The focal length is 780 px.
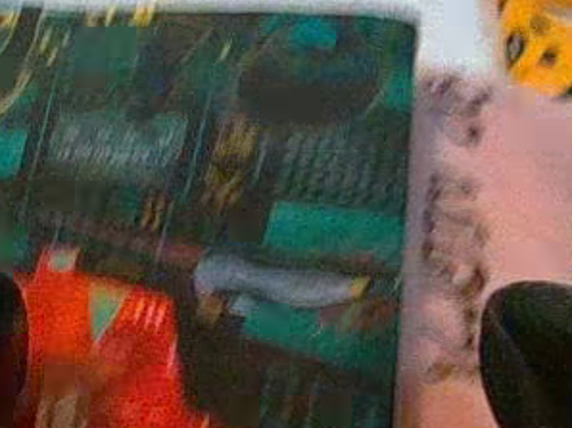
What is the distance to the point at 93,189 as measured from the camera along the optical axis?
135mm

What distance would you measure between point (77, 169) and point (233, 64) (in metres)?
0.040

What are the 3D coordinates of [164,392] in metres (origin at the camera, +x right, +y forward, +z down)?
(-0.017, 0.109, 0.025)

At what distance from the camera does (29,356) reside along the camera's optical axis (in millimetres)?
112

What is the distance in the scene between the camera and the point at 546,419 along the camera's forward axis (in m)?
0.092

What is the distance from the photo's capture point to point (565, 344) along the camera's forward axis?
87 millimetres

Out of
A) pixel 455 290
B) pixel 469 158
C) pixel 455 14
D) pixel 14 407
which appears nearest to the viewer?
pixel 14 407

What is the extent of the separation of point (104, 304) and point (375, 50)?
0.080 m

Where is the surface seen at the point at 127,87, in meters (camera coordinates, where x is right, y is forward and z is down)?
(-0.032, 0.155, -0.025)

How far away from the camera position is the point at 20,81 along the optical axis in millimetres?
158

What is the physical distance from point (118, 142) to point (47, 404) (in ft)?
0.177

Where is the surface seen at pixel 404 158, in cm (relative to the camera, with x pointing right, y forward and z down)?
(2.1, 14.4, -1.0)

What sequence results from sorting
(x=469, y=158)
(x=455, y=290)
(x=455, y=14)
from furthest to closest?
(x=455, y=14) > (x=469, y=158) > (x=455, y=290)

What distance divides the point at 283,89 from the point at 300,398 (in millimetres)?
67

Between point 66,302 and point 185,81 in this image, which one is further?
point 185,81

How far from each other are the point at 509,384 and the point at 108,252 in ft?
0.207

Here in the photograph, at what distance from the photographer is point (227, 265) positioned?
0.408 ft

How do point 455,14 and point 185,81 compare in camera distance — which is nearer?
point 185,81

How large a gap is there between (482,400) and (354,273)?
0.086 feet

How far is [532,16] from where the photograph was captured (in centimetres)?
39.4

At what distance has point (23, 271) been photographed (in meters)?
0.123

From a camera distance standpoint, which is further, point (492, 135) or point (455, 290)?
point (492, 135)

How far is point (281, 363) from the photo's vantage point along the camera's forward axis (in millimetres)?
113
